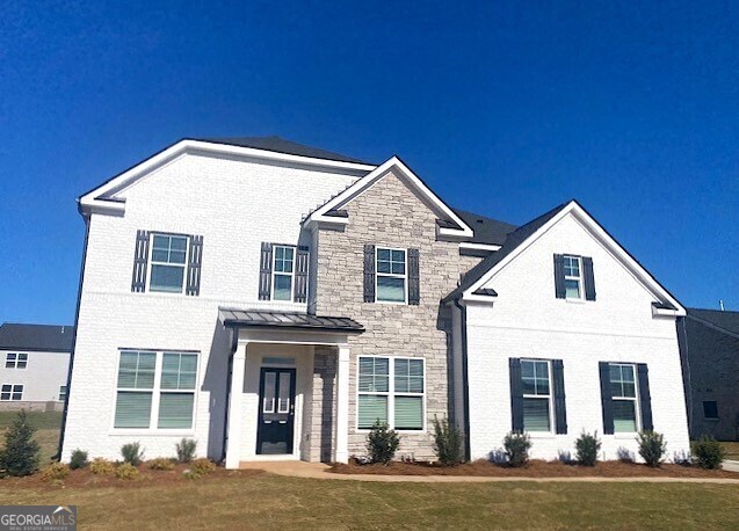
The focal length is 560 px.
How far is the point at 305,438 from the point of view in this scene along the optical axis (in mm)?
15406

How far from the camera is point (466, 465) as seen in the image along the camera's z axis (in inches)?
589

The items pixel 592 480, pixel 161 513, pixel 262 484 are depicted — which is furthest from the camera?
pixel 592 480

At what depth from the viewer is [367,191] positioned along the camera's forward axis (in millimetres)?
17453

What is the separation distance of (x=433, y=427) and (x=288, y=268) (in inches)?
250

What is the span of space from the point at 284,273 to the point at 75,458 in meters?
7.23

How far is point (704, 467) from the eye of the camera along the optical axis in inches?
659

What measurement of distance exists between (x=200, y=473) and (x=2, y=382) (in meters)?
48.8

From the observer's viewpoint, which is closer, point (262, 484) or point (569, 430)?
point (262, 484)

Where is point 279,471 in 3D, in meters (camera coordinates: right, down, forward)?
(-2.12, 4.83, 13.12)

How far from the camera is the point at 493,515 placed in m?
10.2

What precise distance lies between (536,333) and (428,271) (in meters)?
3.80

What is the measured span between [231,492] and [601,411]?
11.5 m

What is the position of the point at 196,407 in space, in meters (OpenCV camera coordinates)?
(-4.67, 3.84, 15.11)

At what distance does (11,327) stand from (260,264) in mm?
50691

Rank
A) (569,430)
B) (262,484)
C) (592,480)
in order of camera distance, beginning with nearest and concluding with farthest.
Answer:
(262,484), (592,480), (569,430)

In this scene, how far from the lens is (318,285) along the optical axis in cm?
1634

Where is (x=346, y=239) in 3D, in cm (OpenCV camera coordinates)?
(-70, -79, 1689)

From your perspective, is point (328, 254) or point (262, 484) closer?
point (262, 484)

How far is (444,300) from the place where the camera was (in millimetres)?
17266

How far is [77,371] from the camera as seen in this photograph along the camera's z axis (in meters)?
14.5

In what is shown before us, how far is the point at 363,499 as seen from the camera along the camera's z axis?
35.2 feet

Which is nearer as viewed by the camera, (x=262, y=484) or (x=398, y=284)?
(x=262, y=484)
